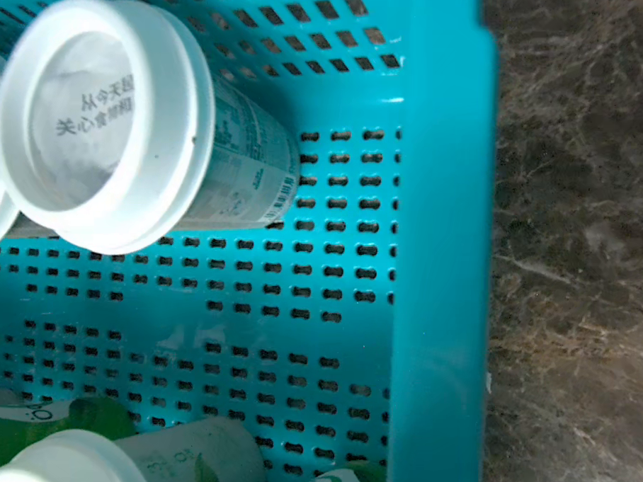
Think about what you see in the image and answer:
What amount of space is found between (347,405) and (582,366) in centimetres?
9.3

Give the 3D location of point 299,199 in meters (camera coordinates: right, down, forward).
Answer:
(-0.006, -0.016, 0.210)

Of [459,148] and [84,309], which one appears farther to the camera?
[84,309]

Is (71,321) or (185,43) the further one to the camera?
(71,321)

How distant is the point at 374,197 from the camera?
193 mm

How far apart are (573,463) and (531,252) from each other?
2.93 inches

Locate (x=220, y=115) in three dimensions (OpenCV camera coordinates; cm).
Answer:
(-2.8, -3.6, 16.3)

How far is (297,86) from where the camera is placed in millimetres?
201

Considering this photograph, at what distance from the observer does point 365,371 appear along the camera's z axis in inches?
7.49

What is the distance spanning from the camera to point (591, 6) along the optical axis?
0.524 ft

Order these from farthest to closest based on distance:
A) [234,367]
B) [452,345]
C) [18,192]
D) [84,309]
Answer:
[84,309] > [234,367] > [18,192] > [452,345]

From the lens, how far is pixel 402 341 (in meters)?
0.080

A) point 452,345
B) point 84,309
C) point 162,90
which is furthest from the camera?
point 84,309

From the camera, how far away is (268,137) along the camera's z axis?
0.622ft

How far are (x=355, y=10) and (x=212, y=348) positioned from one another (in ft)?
0.487

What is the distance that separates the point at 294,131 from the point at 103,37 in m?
0.073

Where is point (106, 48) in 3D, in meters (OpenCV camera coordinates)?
(-0.058, -0.051, 0.160)

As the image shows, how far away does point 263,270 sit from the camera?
217 millimetres

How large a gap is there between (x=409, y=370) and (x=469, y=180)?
31 mm

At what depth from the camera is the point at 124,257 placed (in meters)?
0.259

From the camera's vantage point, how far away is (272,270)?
8.52 inches

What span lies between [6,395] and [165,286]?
110 millimetres
